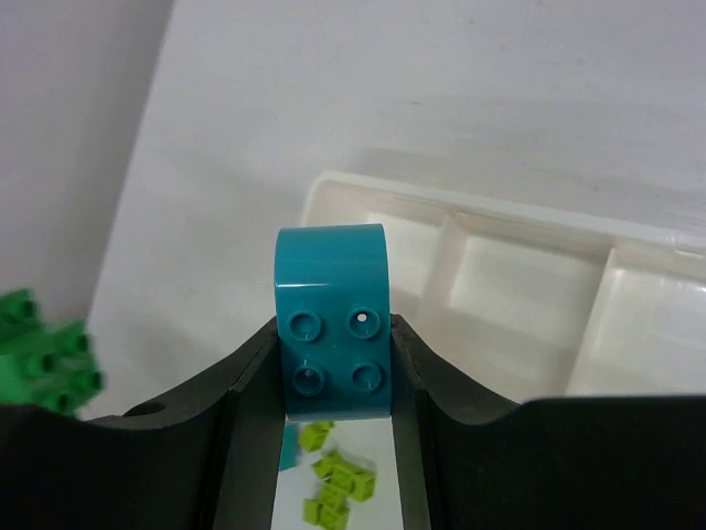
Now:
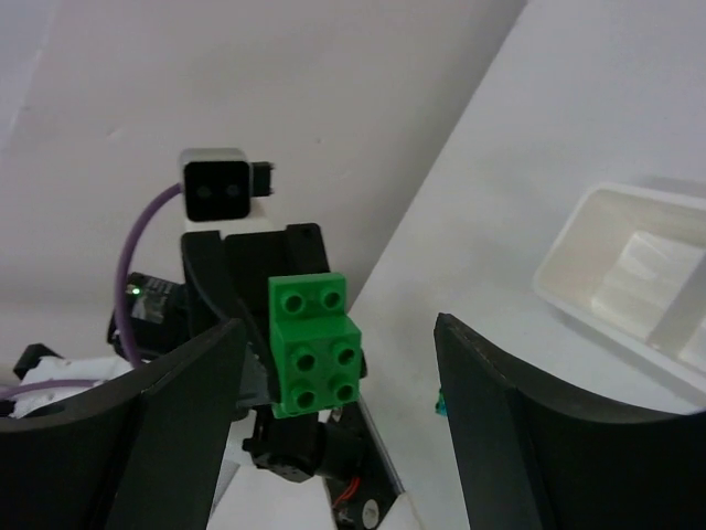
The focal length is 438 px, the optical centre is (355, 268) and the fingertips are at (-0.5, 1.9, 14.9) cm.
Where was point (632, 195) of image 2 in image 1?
[361, 184]
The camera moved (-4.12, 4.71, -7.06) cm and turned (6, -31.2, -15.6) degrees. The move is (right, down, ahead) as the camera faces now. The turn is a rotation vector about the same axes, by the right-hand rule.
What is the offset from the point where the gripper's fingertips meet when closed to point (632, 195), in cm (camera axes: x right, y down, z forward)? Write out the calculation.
Same point in image 1: (361, 184)
Lens distortion: small
With the camera's turn undone = (361, 184) rotated by (-6, 31.2, 15.6) degrees = (645, 262)
Shift in y = 262 - 195 = 67 px
Pixels from centre = 262 - 268 = -6 px
Depth = (focal length * move down - pixels from centre * move ahead) / shift = (438 * 4.71 - (-6) * (-7.06)) / 67 = (2062.98 - 42.36) / 67 = 2020.62 / 67 = 30.2 cm
Right of the camera: about 19.5 cm
Down from the camera: about -5.0 cm
Offset = (right, down, depth) - fingertips = (19.5, -5.0, 30.2) - (-0.5, 1.9, 14.9) = (20.0, -6.9, 15.3) cm
Is that point where the fingertips would close? no
